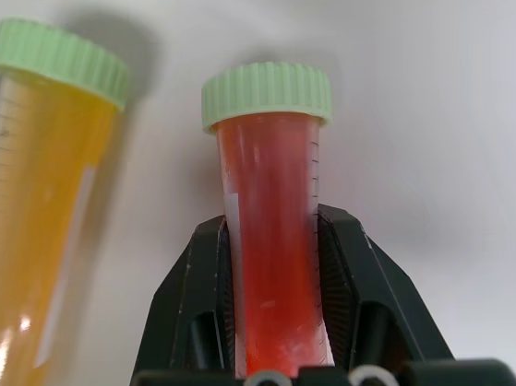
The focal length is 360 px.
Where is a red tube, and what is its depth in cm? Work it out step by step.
Position in the image: (267, 148)
Endpoints: (231, 245), (316, 243)
Apparent span = √((316 - 231)² + (245 - 243)²) = 85 px
Physical span ≈ 2.0 cm
Distance = focal length · physical span / apparent span = 360 · 2.0 / 85 = 8.5 cm
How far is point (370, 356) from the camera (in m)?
0.067
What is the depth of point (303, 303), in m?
0.085
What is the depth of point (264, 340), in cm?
8.5
